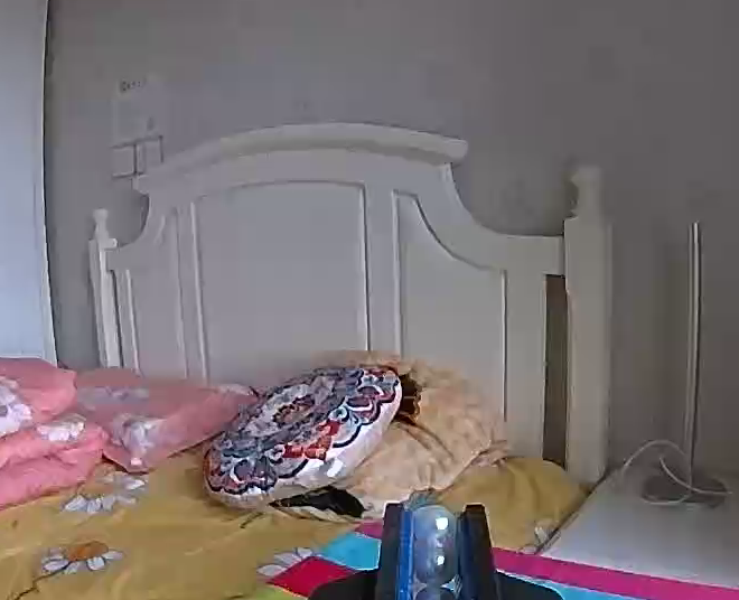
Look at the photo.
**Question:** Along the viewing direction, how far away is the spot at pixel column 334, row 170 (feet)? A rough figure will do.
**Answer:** 5 feet

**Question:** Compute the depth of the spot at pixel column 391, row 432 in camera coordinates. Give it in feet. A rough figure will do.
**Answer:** 4 feet

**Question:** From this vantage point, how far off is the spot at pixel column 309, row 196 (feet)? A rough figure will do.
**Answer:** 5 feet

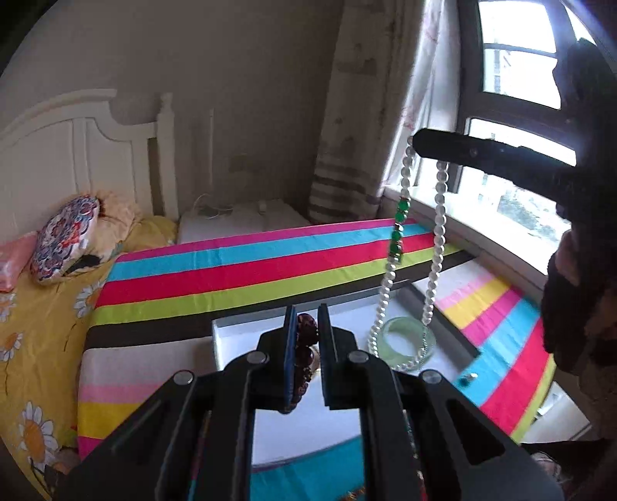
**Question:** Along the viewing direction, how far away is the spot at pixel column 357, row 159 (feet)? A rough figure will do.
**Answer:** 3 feet

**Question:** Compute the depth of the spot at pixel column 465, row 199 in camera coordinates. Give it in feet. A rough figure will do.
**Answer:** 3 feet

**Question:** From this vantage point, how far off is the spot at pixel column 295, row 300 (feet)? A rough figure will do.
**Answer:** 1 foot

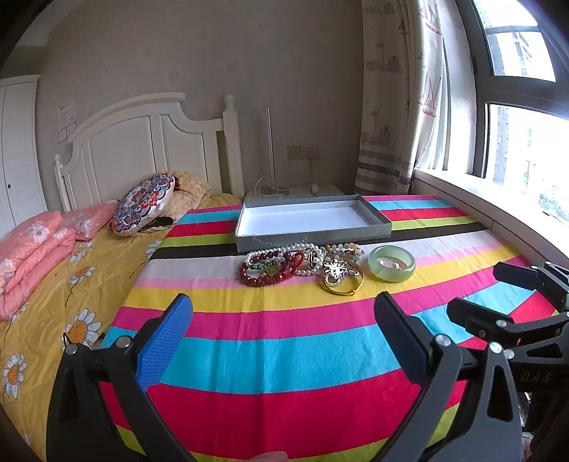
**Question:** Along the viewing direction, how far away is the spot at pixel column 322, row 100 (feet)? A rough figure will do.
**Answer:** 3 feet

